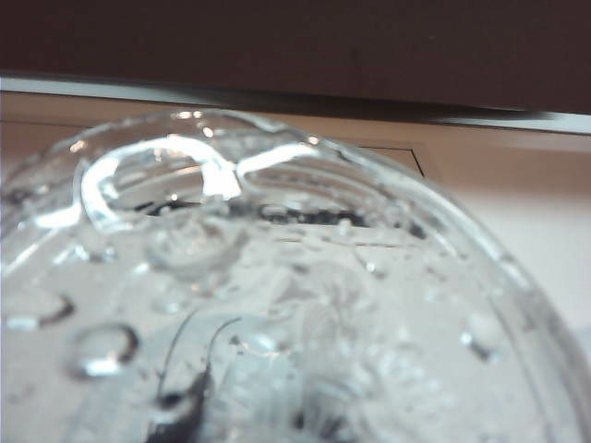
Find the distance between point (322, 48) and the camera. From where the picture was taken, point (322, 48) is about 30.5 cm away.
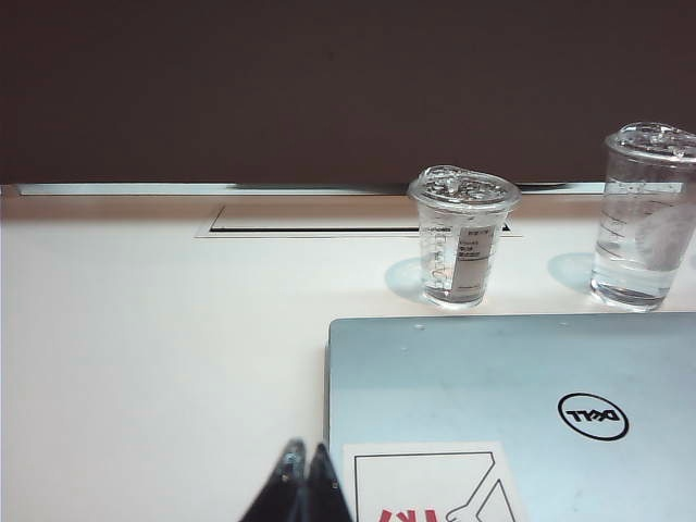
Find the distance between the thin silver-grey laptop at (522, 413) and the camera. From where the picture was taken, the thin silver-grey laptop at (522, 413) is about 30.6 cm away.
